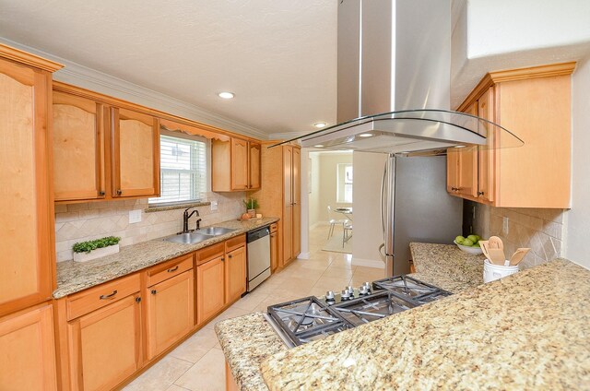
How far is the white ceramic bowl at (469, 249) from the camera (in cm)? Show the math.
Edges: (458, 248), (482, 251)
Physical size parallel to the image plane ≈ 19.3 cm
Size in pixels = √((482 - 458)² + (251 - 248)²) = 24 px
Focal length ≈ 260 px
Distance = focal length · physical size / size in pixels = 260 · 19.3 / 24 = 209.1 cm
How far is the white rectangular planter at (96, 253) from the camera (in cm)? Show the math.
Edges: (72, 258), (119, 249)
Physical size parallel to the image plane ≈ 37.3 cm
Size in pixels = √((119 - 72)² + (258 - 249)²) = 48 px
Distance = focal length · physical size / size in pixels = 260 · 37.3 / 48 = 202.0 cm
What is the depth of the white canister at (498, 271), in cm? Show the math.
Edges: (483, 269), (518, 271)
Physical size parallel to the image plane ≈ 19.0 cm
Size in pixels = √((518 - 483)² + (271 - 269)²) = 35 px
Distance = focal length · physical size / size in pixels = 260 · 19.0 / 35 = 141.1 cm
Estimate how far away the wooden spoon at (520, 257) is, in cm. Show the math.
Edges: (524, 247), (510, 266)
Physical size parallel to the image plane ≈ 12.2 cm
Size in pixels = √((524 - 510)² + (266 - 247)²) = 24 px
Distance = focal length · physical size / size in pixels = 260 · 12.2 / 24 = 132.2 cm
